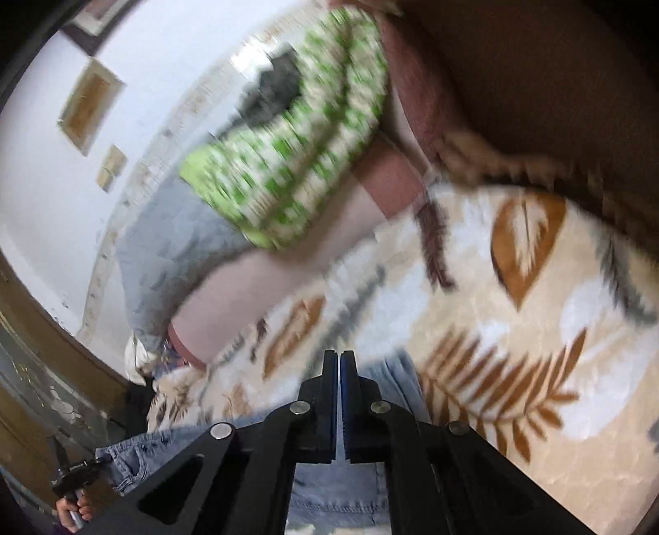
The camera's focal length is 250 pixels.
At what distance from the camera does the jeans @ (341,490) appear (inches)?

approximately 7.6 inches

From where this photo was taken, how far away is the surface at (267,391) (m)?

approximately 0.378 metres

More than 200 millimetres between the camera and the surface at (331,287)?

yes

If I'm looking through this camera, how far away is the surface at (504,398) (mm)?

approximately 156 millimetres

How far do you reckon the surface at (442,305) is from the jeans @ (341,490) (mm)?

approximately 222 millimetres

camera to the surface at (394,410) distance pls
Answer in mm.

approximately 73 millimetres

